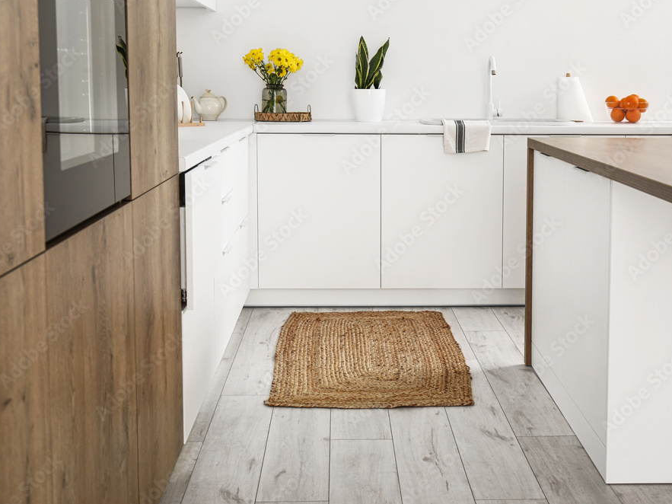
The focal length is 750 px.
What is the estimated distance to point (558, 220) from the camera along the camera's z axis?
2477 mm

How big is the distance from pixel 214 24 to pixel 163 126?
8.27 feet

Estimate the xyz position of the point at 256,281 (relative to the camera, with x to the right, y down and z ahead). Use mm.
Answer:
(-400, 147, 3766)

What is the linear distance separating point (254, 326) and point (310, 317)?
11.4 inches

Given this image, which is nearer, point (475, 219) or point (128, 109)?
point (128, 109)

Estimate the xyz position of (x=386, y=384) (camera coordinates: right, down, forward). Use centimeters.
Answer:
(18, 49, 275)

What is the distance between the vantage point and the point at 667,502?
1925 millimetres

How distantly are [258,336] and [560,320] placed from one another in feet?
4.59

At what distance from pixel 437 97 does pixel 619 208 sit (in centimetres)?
239

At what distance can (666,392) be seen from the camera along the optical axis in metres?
2.00

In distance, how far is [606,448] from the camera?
2.02 m

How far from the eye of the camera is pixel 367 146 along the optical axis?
3.66 meters

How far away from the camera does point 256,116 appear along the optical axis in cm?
385

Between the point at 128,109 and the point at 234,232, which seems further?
the point at 234,232

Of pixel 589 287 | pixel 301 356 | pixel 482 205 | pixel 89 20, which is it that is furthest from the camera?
pixel 482 205

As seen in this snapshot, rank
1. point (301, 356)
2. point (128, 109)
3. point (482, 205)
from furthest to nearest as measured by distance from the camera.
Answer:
point (482, 205) > point (301, 356) > point (128, 109)

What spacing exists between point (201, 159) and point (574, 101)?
2.58 m

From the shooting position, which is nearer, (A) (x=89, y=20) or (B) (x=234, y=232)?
(A) (x=89, y=20)

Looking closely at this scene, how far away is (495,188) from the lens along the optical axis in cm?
369

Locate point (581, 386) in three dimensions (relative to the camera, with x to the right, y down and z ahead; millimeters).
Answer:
(735, 402, 2253)

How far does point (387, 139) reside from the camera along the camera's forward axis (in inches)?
144

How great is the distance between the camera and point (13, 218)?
2.97ft

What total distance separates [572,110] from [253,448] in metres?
2.77
